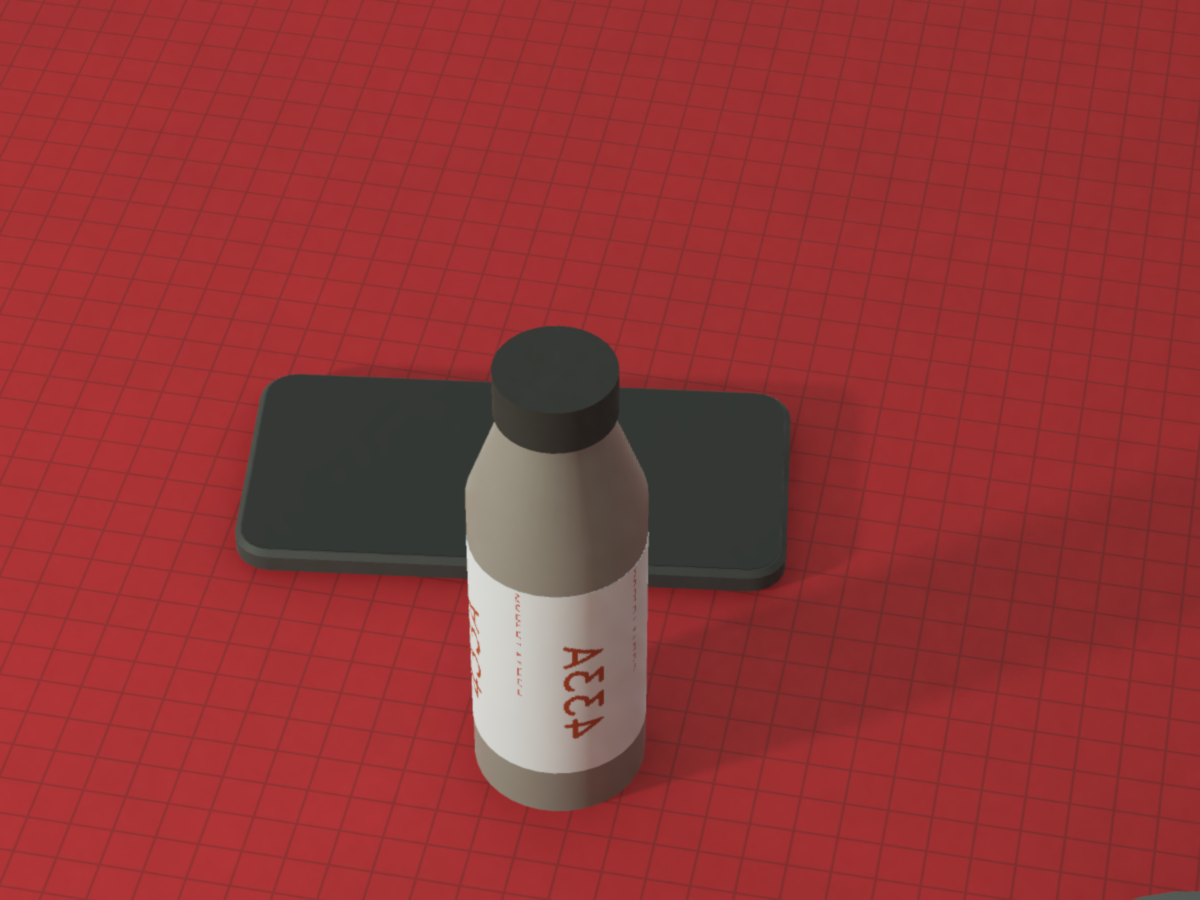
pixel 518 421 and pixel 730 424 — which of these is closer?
pixel 518 421

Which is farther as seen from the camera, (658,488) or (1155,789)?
(658,488)

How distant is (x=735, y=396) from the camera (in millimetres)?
982

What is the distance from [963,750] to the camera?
898 mm

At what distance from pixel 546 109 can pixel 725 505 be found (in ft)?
0.625

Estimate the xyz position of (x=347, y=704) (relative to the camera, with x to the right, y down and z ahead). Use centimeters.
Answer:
(-6.6, 6.7, 91.0)

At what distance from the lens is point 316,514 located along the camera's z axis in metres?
0.948

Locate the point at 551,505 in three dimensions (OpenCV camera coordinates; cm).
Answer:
(-1.1, 1.3, 81.2)

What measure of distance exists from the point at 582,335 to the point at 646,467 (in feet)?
0.497

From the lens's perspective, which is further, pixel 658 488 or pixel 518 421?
pixel 658 488

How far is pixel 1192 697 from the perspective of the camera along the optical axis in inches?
35.88

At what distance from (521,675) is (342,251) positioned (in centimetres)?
22.9

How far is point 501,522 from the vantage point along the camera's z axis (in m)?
0.819

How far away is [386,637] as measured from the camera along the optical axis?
0.927 meters

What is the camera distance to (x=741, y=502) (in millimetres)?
951

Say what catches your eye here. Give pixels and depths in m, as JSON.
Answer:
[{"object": "bottle", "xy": [557, 577], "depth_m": 0.823}]

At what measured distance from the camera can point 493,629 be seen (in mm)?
845

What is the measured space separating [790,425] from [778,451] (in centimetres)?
1.3
